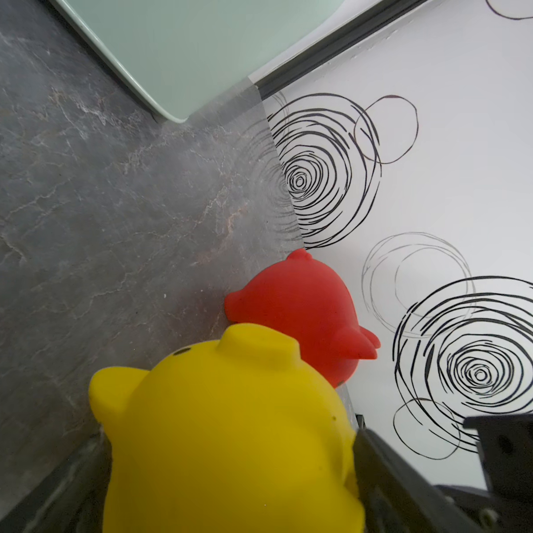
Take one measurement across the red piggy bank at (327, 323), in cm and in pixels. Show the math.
True size ≈ 10.8 cm
Endpoints: (255, 277), (376, 354)
Size in the image = sqrt((376 - 255)^2 + (354 - 277)^2) = 143 px
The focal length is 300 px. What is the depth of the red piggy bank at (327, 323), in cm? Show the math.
Depth = focal length * true size / size in the image = 300 * 10.8 / 143 = 22.7 cm
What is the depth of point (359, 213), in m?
0.64
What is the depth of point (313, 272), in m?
0.25
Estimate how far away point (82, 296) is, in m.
0.15
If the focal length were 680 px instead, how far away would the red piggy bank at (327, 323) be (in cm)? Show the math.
Depth = focal length * true size / size in the image = 680 * 10.8 / 143 = 51.4 cm
